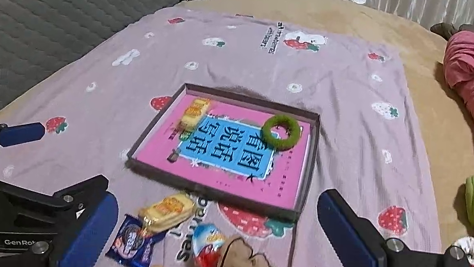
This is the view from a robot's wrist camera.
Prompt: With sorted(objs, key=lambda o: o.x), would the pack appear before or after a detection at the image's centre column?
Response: before

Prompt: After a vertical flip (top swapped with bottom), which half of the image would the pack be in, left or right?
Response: left

